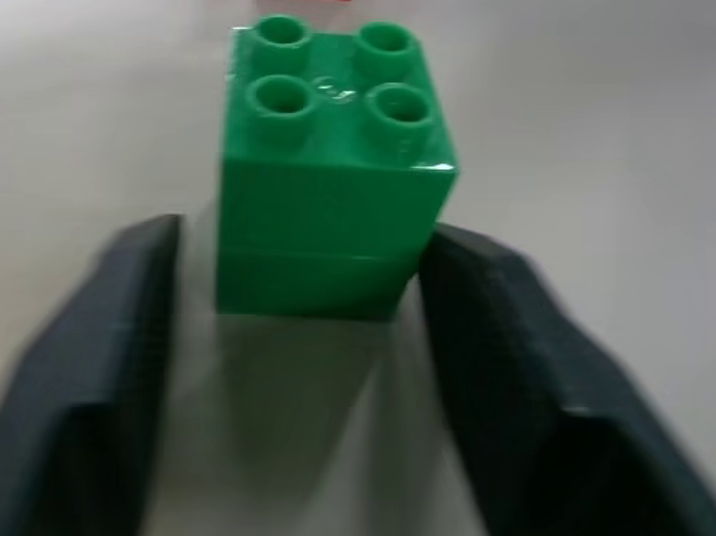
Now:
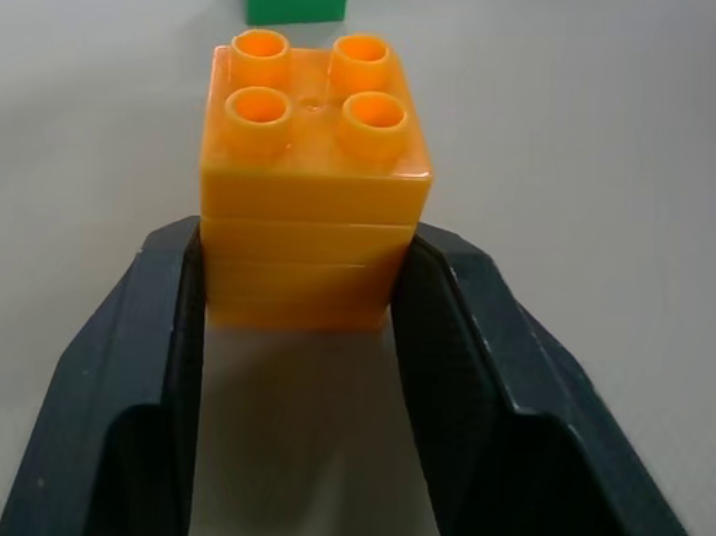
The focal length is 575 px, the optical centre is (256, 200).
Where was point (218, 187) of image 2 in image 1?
moved
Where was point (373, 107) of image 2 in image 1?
moved
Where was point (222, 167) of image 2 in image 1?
moved
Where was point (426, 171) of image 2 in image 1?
moved
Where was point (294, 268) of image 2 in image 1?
moved
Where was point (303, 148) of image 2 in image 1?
moved
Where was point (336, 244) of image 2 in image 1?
moved
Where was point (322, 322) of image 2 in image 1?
moved
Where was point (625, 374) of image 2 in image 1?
out of view
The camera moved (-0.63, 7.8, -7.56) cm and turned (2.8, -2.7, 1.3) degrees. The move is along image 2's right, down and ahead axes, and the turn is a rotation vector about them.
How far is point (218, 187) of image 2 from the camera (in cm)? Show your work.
Same point in image 1: it moved, so can't triangulate
Depth ~ 8.1 cm
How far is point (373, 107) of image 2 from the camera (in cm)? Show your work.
Same point in image 1: it moved, so can't triangulate
Depth ~ 8.3 cm
